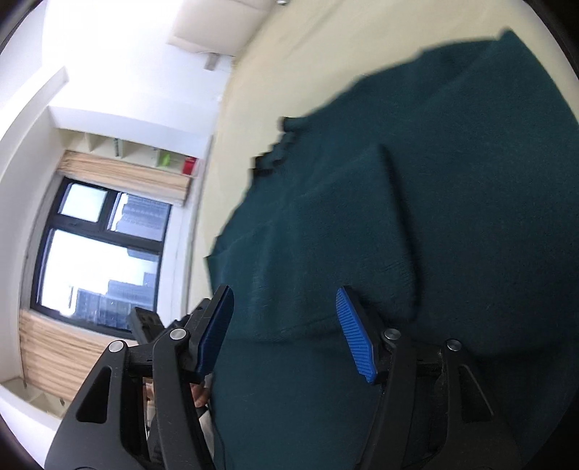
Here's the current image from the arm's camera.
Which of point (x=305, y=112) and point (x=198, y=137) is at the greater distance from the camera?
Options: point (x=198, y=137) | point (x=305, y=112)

point (x=198, y=137)

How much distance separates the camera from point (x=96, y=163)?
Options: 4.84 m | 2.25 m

2.25 m

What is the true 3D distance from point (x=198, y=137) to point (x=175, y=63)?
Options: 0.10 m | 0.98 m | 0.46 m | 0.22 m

0.98 m

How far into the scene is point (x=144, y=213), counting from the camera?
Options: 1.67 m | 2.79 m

2.79 m

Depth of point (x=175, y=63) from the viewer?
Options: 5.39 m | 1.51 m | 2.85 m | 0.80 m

1.51 m

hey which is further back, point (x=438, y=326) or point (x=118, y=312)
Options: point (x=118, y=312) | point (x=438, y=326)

point (x=118, y=312)

